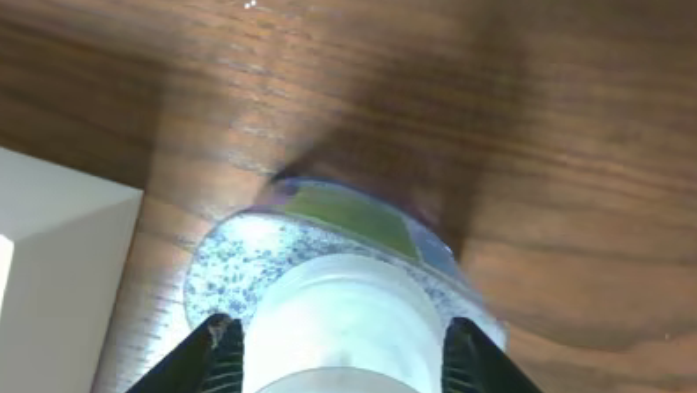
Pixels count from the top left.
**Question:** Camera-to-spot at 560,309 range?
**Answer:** ~9.3 in

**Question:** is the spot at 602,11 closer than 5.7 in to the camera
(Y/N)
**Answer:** N

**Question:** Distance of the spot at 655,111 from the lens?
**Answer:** ~8.9 in

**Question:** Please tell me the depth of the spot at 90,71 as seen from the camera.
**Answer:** ~8.9 in

